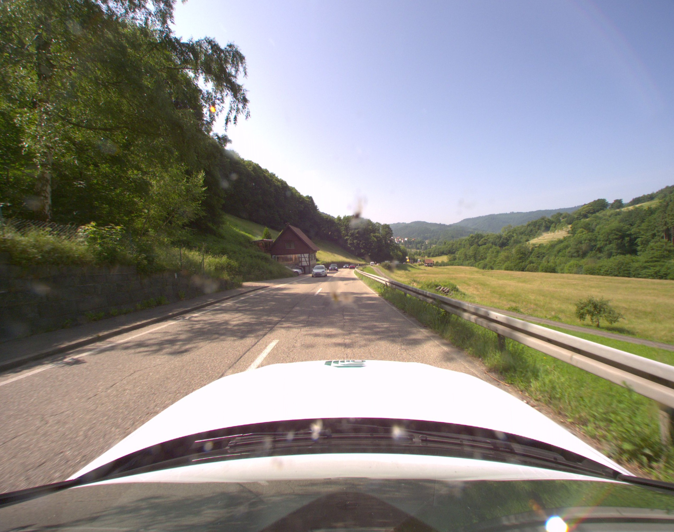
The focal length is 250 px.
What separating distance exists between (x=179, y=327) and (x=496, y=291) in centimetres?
8240

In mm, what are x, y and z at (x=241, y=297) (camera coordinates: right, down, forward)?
(-4979, 1601, 12599)

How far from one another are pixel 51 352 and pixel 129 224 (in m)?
12.1

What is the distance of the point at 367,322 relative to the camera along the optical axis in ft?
22.1

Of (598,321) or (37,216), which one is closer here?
(37,216)

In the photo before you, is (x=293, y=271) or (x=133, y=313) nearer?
(x=133, y=313)

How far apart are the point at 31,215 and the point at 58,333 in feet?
26.0

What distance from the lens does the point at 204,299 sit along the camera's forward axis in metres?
11.1

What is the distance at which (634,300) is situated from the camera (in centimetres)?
4769

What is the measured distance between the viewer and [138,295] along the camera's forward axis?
8.44 metres

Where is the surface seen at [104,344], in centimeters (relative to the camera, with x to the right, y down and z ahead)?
(-487, 163, 518)

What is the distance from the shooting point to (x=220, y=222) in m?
32.0

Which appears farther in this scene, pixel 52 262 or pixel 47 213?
pixel 47 213

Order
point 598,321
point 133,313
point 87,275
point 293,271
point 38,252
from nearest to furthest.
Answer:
point 38,252 < point 87,275 < point 133,313 < point 293,271 < point 598,321

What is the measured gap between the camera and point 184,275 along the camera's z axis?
1126cm

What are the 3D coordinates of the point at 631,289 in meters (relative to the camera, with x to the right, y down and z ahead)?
(77.23, 6.56, 67.21)

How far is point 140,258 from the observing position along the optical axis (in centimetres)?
901

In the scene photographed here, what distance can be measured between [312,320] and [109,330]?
4835 millimetres

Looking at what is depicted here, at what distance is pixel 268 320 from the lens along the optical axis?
715 cm

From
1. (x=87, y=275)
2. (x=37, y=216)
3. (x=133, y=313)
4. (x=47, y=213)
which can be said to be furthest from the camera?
(x=37, y=216)

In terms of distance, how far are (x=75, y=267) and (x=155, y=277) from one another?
9.22 ft

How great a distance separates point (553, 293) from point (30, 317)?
266 ft

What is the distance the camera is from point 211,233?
3206cm
